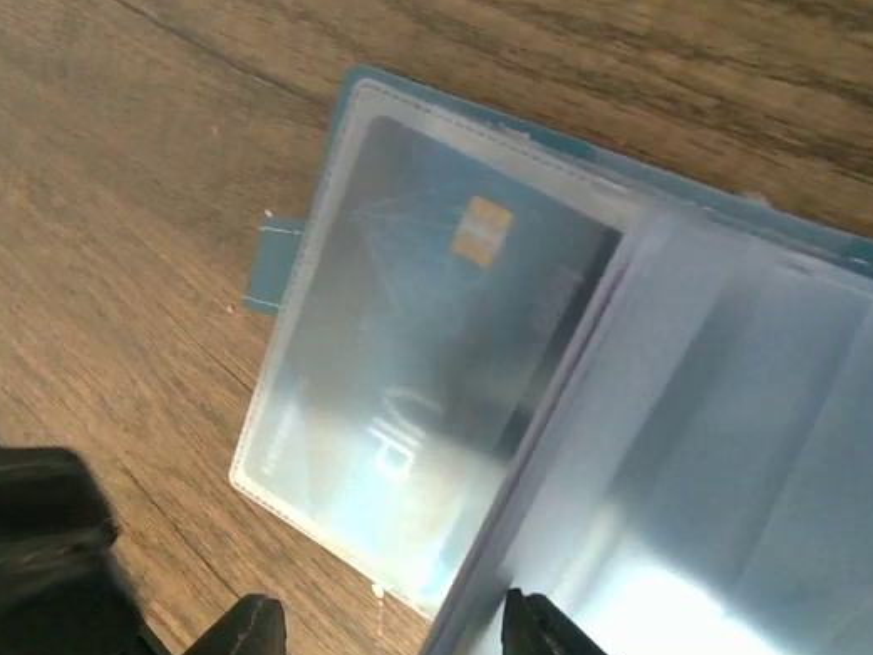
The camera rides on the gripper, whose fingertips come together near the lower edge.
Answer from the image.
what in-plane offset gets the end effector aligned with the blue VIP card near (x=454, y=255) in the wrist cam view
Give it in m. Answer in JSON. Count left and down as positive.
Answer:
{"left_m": -0.011, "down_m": -0.045}
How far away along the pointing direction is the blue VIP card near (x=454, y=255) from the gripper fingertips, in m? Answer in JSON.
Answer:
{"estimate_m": 0.046}
